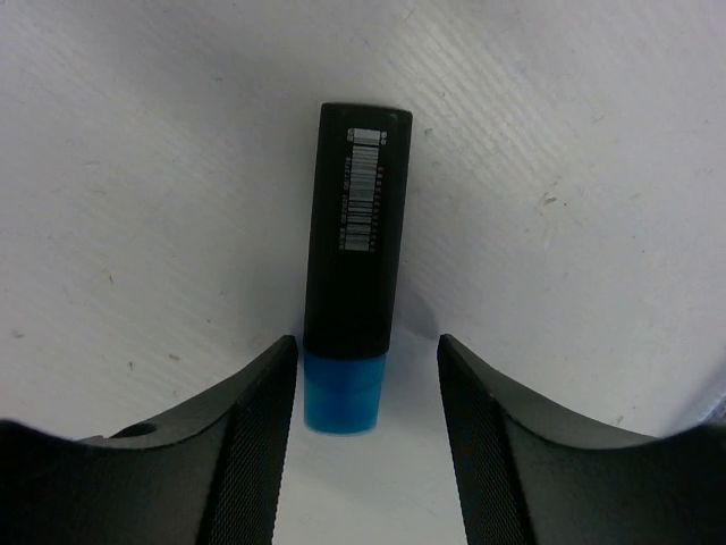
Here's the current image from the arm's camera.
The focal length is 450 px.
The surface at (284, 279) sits 0.14 m from the camera.
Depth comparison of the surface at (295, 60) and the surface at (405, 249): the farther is the surface at (405, 249).
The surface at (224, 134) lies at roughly 0.12 m from the camera.
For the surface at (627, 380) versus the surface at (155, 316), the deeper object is the surface at (627, 380).
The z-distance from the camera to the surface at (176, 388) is 0.16 m.
